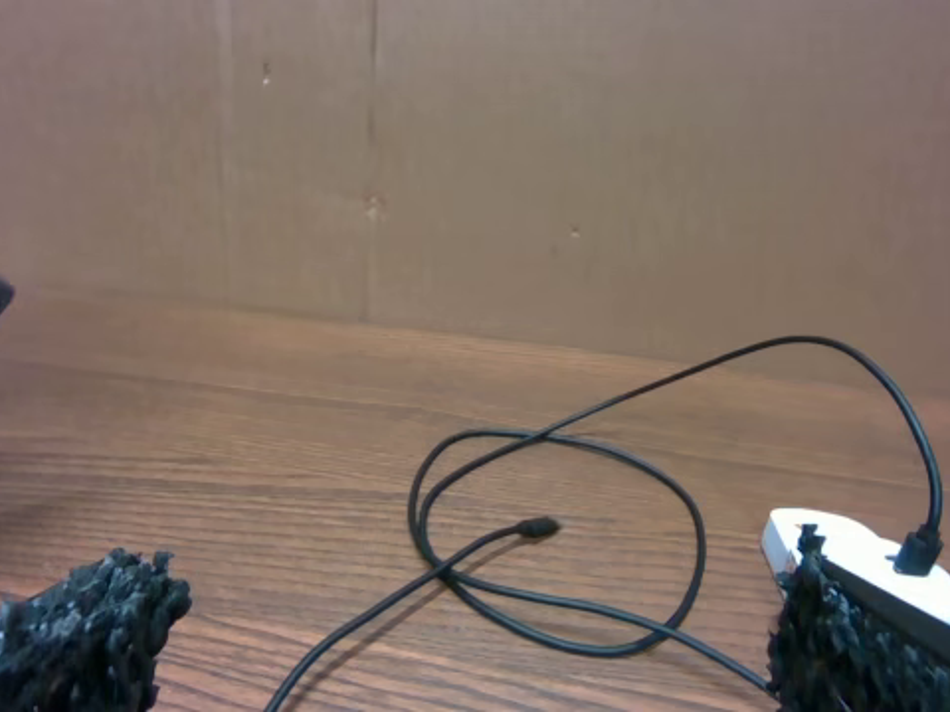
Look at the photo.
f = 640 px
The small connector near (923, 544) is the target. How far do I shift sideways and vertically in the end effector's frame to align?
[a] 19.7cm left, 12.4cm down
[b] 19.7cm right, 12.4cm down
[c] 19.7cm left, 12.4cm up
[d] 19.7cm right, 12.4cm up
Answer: [b]
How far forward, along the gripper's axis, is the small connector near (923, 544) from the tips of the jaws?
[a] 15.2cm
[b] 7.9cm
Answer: [a]
